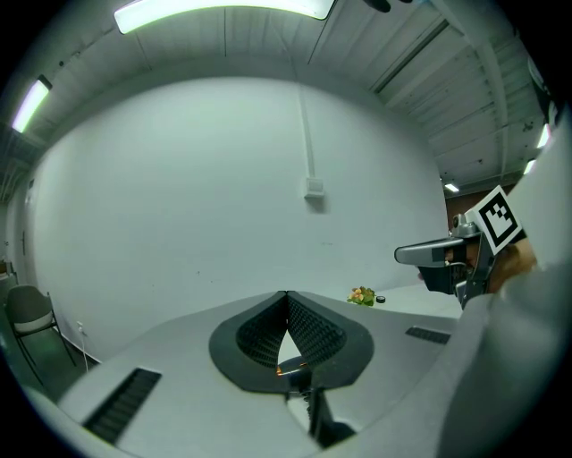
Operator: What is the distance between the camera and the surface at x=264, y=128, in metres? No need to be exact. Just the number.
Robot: 0.59
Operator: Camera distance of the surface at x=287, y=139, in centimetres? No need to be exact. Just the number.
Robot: 61
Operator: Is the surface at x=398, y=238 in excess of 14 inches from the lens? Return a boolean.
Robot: true
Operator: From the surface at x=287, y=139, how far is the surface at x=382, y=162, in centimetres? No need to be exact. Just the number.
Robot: 68
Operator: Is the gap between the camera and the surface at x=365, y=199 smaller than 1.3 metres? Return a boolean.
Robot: true
